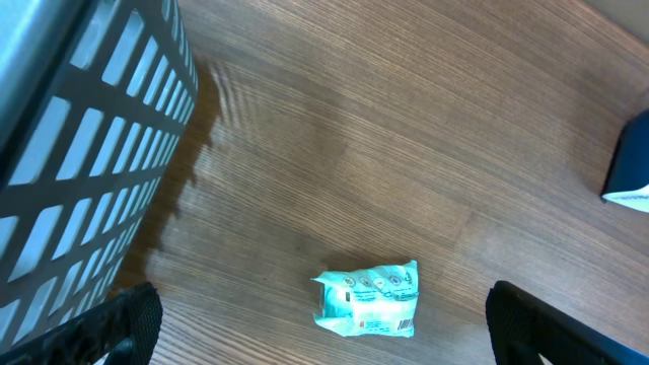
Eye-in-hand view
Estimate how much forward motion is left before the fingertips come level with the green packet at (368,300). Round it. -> 16 cm
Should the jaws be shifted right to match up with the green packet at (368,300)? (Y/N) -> Y
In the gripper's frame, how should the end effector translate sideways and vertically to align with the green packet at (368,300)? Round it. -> right: 4 cm, down: 17 cm
